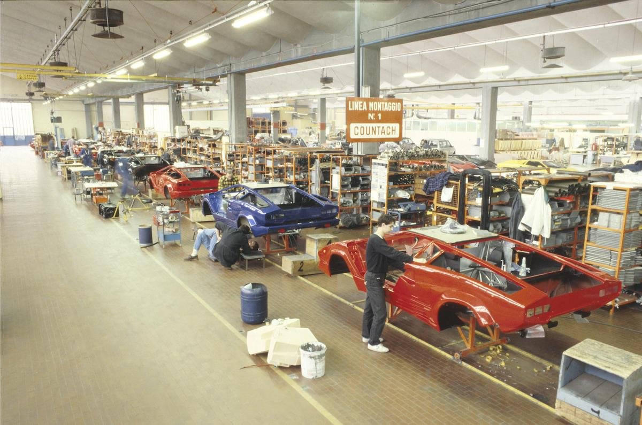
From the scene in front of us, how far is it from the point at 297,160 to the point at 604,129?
120 ft

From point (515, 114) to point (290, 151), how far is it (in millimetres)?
42197

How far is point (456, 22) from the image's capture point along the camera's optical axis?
11.5 metres

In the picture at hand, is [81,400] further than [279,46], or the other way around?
[279,46]

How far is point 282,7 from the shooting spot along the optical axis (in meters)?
14.8

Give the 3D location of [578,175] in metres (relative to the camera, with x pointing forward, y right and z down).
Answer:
(9.80, 5.49, -0.80)

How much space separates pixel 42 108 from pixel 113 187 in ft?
154

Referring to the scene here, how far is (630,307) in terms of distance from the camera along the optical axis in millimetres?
7977

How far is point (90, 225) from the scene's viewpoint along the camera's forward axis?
46.1ft

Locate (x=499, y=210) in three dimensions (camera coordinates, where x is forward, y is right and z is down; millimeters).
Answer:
(10016, 3889, -35)

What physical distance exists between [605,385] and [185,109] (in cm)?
5591

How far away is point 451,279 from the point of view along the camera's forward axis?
566 centimetres

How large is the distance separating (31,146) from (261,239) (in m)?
47.1

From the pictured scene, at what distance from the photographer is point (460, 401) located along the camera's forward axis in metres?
5.07

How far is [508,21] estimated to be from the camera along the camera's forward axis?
439 inches

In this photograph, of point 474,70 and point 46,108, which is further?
point 46,108

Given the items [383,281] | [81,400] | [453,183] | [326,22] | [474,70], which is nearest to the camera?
[81,400]

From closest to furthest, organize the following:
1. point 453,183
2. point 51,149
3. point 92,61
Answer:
point 453,183 → point 92,61 → point 51,149

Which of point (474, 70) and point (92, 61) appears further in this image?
point (92, 61)

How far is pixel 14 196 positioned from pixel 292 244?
1447 centimetres

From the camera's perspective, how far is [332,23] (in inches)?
593

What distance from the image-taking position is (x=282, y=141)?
113ft

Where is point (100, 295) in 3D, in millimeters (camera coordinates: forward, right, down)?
(8203, -3930, 1480)
